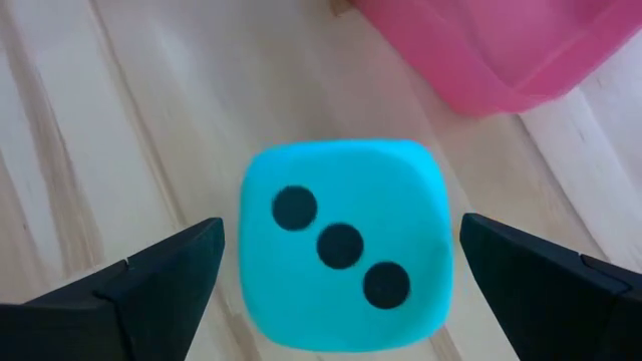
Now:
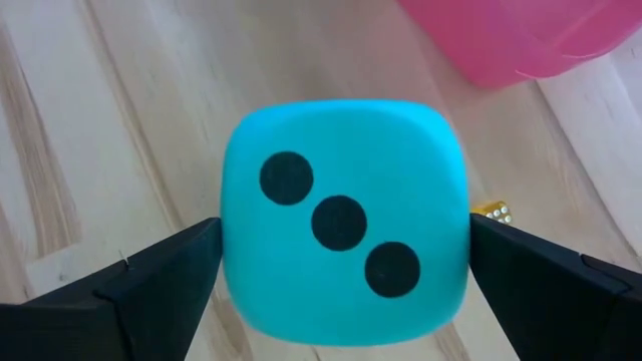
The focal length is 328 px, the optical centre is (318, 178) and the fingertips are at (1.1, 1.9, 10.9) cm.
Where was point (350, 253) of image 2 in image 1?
[349, 271]
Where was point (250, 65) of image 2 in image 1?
[255, 99]
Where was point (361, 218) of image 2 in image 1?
[359, 241]
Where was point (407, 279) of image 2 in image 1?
[400, 292]
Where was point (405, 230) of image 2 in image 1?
[397, 251]
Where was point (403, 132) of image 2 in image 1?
[393, 166]
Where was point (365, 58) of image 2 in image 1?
[360, 92]
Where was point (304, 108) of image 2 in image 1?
[310, 149]
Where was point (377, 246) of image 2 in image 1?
[373, 265]
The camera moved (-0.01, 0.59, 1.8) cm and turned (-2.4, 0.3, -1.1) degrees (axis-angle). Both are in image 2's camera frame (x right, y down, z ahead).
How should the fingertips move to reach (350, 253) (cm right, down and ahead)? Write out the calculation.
In image 1: (349, 271)
Lens distortion: small
Corrected for the turn = (349, 271) rotated by (2.4, -0.3, 1.1) degrees = (345, 257)
Parallax in x = 345 - 350 = -5 px, too small to triangulate
Depth by eye ≈ 10.2 cm
Right of the camera = (x - centre x) × depth / focal length = (350 - 318) × 10.2 / 328 = 1.0 cm
Down from the camera = (y - centre y) × depth / focal length = (253 - 178) × 10.2 / 328 = 2.3 cm
Offset = (right, down, depth) - fingertips = (1.0, 2.3, 10.2) - (1.1, 1.9, 10.9) = (-0.1, 0.4, -0.7) cm
Is that point where the fingertips would close? yes
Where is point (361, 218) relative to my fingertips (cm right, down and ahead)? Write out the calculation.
In image 1: (359, 241)
Lens distortion: small
Corrected for the turn = (359, 241) rotated by (2.4, -0.3, 1.1) degrees = (356, 228)
Parallax in y = 228 - 218 = 10 px
Pixels from centre = 228 - 178 = 50 px
Depth = (focal length × move down - pixels from centre × move ahead) / parallax = (328 × 0.59 - 50 × 1.8) / 10 = (193.52 - 90) / 10 = 103.52 / 10 = 10.4 cm
Right of the camera = (x - centre x) × depth / focal length = (361 - 318) × 10.4 / 328 = 1.4 cm
Down from the camera = (y - centre y) × depth / focal length = (218 - 178) × 10.4 / 328 = 1.3 cm
Offset = (right, down, depth) - fingertips = (1.4, 1.3, 10.4) - (1.1, 1.9, 10.9) = (0.3, -0.6, -0.5) cm
Is that point where the fingertips would close? yes
